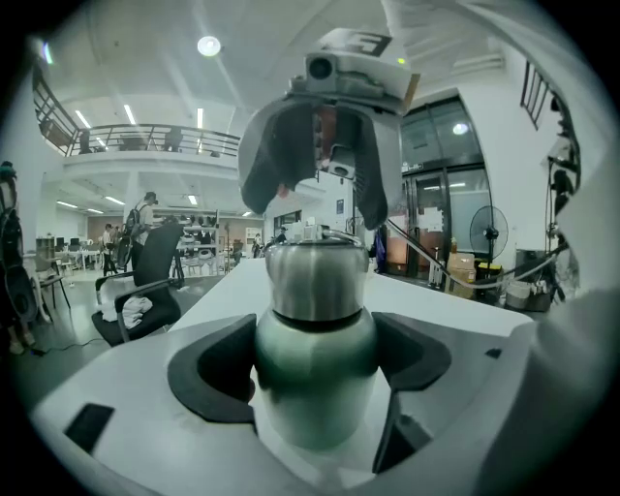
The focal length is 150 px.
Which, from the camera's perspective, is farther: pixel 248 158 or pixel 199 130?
pixel 199 130

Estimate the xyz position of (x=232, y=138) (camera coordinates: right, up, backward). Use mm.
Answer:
(-2012, 2680, -2848)

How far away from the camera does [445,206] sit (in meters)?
2.68

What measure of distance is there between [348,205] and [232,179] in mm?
3074

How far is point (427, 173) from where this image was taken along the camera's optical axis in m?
2.87

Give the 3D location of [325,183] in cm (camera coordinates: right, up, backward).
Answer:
(40.8, 202.7, -449.7)

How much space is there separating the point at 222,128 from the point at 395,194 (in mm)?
4505

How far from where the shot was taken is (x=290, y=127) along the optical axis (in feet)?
0.29

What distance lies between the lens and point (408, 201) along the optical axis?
327.6 centimetres

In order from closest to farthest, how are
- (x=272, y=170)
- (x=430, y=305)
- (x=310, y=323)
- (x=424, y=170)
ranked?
(x=310, y=323) → (x=272, y=170) → (x=430, y=305) → (x=424, y=170)

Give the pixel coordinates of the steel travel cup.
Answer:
(316, 357)

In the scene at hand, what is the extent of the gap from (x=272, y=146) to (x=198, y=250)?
3.88m

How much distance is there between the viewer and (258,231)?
4.32 meters

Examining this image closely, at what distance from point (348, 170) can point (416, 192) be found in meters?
4.13

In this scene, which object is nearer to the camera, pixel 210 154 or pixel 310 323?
pixel 310 323

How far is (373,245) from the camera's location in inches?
143.10

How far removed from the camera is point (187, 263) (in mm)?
2745

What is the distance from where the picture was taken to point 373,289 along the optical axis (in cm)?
40.7
